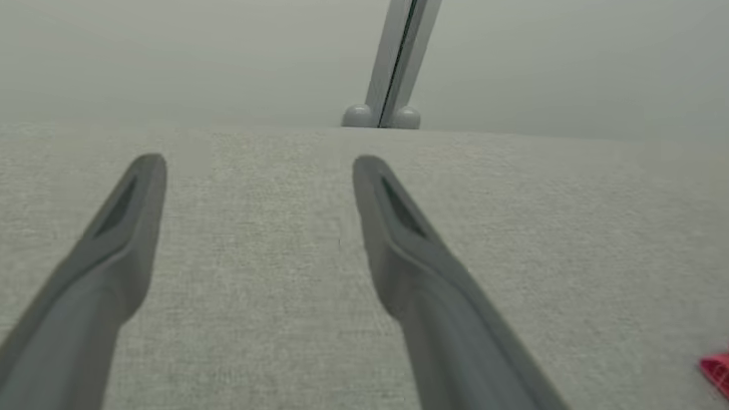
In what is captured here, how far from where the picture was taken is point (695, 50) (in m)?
0.76

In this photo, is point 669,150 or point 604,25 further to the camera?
point 604,25

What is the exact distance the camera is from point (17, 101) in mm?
542

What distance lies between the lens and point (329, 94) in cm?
65.5

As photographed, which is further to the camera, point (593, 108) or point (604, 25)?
point (593, 108)

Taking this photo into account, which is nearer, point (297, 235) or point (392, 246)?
point (392, 246)

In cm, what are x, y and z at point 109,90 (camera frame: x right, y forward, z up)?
(-32.0, 56.7, 14.2)

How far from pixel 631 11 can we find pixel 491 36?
7.59 inches

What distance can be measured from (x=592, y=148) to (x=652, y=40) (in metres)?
0.42

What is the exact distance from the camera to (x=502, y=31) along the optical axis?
66.2cm

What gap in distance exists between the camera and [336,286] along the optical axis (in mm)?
226

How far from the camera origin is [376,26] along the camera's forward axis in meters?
0.61

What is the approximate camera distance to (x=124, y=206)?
0.08m

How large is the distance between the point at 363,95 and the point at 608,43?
34.4cm

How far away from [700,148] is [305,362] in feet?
1.41

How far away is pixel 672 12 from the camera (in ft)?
2.32

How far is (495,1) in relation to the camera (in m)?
0.63

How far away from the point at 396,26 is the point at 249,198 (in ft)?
1.42

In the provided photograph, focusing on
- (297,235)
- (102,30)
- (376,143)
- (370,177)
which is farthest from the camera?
(102,30)

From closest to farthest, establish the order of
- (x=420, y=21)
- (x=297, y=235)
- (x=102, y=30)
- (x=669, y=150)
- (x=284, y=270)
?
(x=284, y=270)
(x=297, y=235)
(x=669, y=150)
(x=102, y=30)
(x=420, y=21)

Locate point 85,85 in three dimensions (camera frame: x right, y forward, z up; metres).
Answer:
(-0.346, 0.553, 0.146)

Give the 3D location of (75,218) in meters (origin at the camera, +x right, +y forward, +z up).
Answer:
(-0.140, 0.223, -0.008)

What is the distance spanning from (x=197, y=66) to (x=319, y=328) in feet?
1.55
